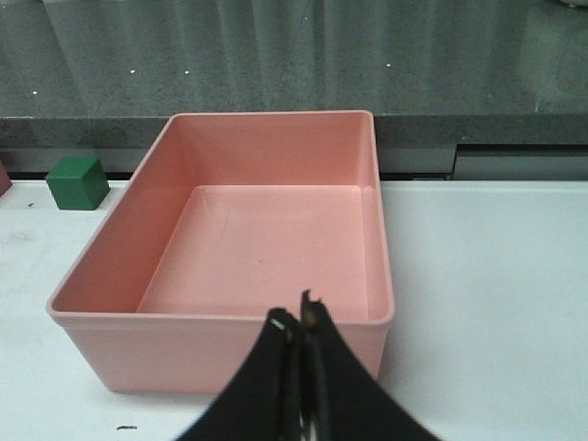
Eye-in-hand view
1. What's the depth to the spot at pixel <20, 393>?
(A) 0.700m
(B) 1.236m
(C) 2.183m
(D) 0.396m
D
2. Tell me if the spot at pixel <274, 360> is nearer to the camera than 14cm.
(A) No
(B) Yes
B
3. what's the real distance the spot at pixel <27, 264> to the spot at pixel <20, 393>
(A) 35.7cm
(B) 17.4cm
B
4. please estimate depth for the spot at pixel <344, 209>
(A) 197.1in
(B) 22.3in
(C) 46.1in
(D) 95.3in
B
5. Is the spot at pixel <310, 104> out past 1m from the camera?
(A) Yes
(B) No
B
